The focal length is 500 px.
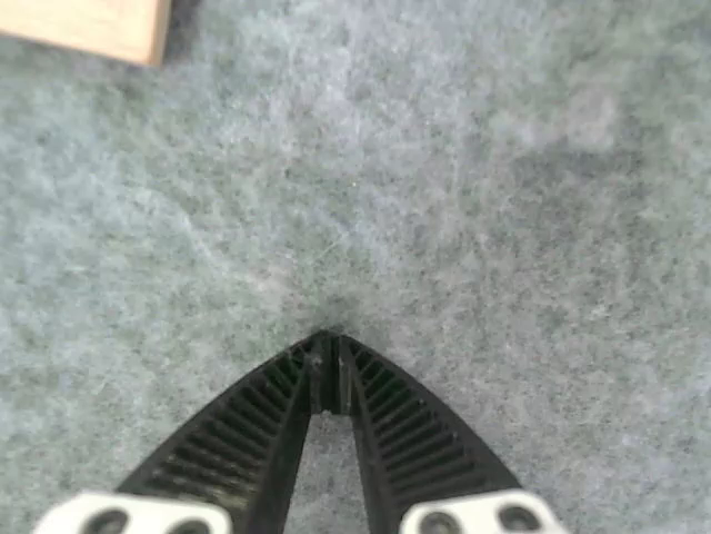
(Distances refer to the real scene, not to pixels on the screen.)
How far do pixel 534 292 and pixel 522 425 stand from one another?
0.118 ft

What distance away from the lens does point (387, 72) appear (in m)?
0.106

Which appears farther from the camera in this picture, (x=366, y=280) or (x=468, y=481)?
(x=366, y=280)

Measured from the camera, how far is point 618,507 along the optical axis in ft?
0.457

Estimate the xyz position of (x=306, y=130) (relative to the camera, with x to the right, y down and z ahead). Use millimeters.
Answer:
(-13, -29, 107)

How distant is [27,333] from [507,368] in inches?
4.40

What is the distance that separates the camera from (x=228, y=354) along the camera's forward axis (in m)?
0.117

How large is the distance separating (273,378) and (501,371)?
0.057 meters

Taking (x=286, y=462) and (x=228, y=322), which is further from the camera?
(x=228, y=322)

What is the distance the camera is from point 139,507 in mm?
72

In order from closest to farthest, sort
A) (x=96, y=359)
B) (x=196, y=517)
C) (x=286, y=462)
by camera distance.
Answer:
(x=196, y=517) < (x=286, y=462) < (x=96, y=359)

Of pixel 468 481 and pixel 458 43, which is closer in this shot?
pixel 468 481

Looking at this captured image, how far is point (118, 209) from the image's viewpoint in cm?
10.7

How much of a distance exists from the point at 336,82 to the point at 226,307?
0.181 feet

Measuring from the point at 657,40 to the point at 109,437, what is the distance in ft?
0.503

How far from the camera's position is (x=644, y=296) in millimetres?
124

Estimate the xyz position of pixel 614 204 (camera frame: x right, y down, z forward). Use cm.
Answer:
(5.8, -1.5, 11.7)

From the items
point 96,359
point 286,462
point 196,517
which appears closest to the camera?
point 196,517

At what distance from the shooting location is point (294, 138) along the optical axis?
0.352 feet

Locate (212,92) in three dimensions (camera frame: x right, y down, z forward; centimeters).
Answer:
(-3.2, -3.6, 10.4)

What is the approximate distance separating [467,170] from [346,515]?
0.091 m

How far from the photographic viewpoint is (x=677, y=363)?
0.130 m

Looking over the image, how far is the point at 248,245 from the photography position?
0.365 feet
